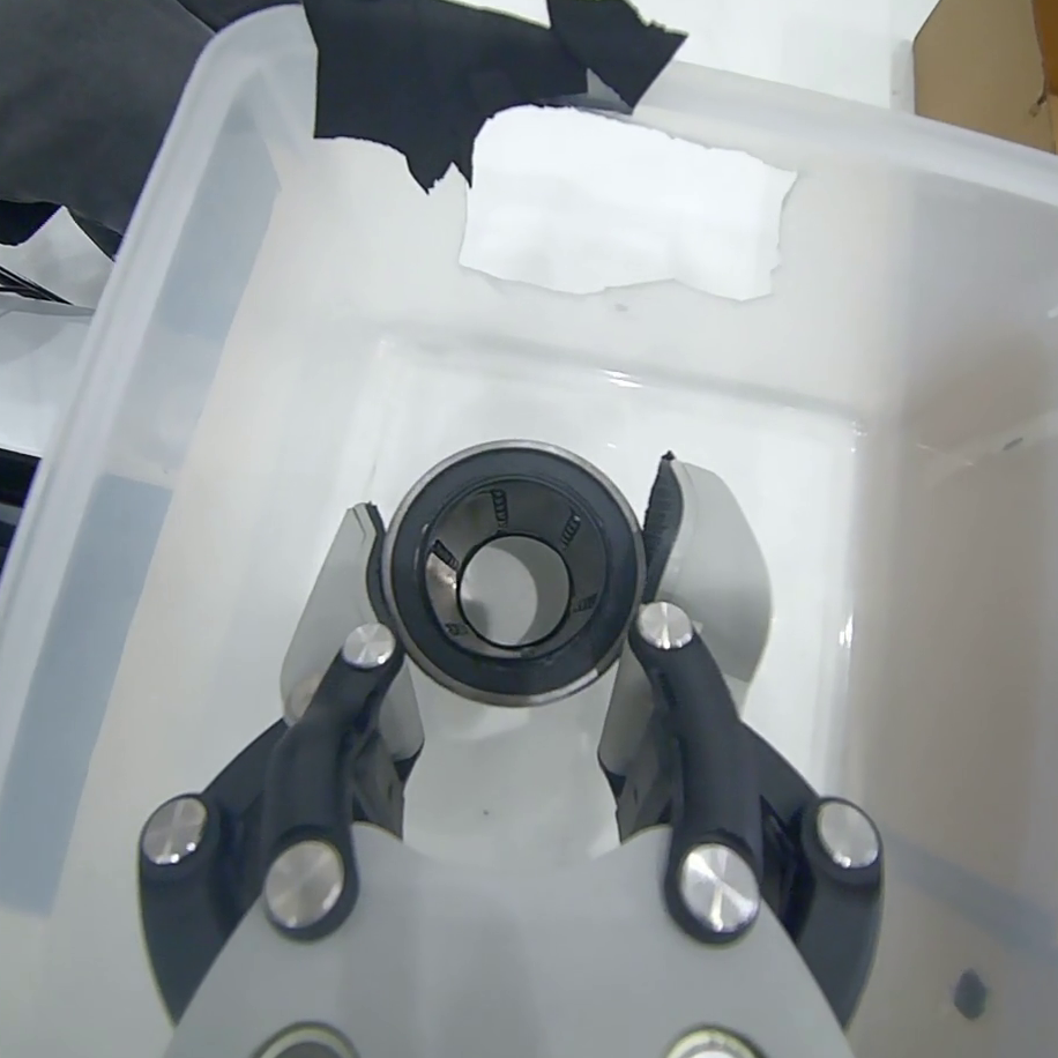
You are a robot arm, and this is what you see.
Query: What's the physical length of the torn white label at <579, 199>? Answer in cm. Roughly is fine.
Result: 7cm
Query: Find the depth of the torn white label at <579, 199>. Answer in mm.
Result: 122mm
